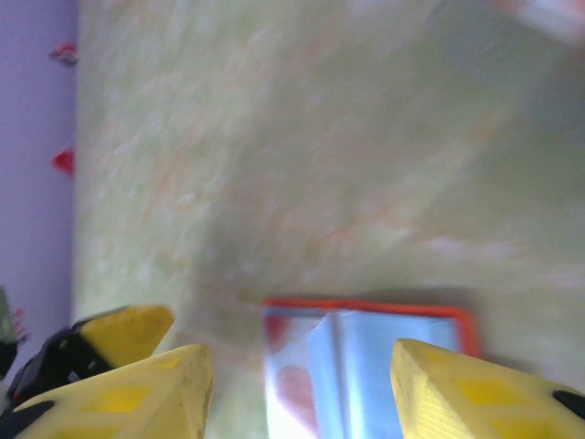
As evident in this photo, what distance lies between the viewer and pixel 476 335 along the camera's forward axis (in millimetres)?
168

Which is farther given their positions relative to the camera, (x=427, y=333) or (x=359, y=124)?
(x=359, y=124)

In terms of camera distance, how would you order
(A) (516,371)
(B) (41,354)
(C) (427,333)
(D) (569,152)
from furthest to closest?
(B) (41,354) > (C) (427,333) > (D) (569,152) > (A) (516,371)

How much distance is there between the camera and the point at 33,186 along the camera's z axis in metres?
0.562

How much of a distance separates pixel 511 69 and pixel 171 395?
182mm

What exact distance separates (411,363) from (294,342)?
17.4 centimetres

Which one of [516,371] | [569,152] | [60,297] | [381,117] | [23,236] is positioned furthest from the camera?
[60,297]

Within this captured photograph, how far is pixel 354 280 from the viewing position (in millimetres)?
213

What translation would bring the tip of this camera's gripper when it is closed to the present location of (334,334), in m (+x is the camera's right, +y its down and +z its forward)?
(0.022, 0.032, 0.120)

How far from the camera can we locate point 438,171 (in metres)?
0.180

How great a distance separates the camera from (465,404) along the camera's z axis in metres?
0.061

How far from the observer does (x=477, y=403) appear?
0.210 feet

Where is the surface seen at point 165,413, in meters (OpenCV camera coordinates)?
(-0.024, 0.036, 0.065)

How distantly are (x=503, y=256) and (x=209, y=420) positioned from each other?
0.275 metres

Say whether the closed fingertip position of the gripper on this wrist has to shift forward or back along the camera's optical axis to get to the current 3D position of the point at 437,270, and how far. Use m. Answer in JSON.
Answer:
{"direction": "forward", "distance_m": 0.088}

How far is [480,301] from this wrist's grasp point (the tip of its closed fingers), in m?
0.114

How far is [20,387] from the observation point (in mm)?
204

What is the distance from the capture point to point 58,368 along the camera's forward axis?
0.777 ft

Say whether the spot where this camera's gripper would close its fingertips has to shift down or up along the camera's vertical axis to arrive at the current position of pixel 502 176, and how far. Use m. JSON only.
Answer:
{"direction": "up", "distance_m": 0.056}

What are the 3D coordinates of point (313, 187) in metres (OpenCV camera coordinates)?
(0.012, -0.022, 0.233)

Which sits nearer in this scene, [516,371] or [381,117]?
[516,371]

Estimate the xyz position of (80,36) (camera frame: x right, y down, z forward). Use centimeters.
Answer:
(-30.8, -26.4, 50.6)

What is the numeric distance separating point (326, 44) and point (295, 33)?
3.0 cm

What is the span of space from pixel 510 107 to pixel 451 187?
0.142 feet

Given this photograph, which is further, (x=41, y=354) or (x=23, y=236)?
(x=23, y=236)

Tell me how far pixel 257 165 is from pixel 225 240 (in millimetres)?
70

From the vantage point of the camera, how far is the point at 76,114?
520 millimetres
